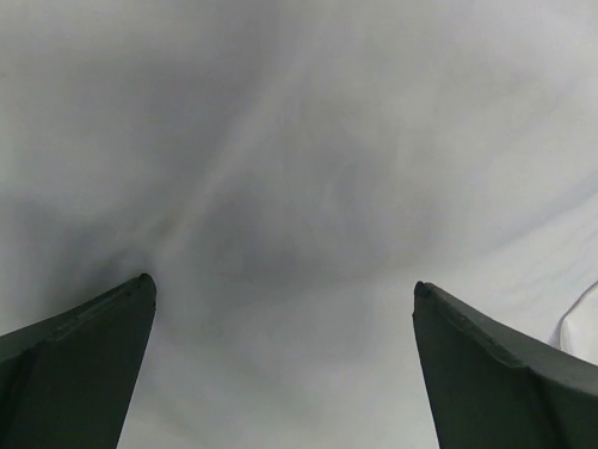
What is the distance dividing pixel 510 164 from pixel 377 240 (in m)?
0.062

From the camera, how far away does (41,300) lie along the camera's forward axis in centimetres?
14.3

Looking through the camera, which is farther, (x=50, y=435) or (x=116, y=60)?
(x=116, y=60)

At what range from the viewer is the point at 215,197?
0.485 ft

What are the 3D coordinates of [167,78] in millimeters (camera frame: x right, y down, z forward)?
(-36, -40, 127)

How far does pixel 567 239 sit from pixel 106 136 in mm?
203

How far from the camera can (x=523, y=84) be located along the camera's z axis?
0.170 metres

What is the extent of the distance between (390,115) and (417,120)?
1.1 centimetres

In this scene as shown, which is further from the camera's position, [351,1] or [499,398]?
[351,1]

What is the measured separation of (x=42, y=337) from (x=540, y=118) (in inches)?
7.09

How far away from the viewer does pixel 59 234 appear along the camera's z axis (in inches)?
5.35

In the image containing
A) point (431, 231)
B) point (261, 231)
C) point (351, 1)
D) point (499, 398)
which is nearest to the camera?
point (499, 398)

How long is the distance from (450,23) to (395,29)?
2.0 centimetres

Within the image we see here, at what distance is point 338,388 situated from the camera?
0.209 metres

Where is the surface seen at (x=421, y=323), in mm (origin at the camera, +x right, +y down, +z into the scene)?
(37, 30, 140)

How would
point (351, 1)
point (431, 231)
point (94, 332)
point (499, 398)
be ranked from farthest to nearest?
point (431, 231) > point (351, 1) > point (94, 332) > point (499, 398)

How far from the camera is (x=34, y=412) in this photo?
3.31 inches

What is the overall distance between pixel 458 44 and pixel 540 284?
0.132m

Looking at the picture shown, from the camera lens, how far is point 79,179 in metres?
0.131

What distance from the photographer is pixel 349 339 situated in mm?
197

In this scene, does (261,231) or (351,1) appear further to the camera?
(261,231)

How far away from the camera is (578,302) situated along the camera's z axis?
24.5 cm

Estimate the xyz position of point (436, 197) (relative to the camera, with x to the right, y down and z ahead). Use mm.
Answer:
(53, -10, 179)
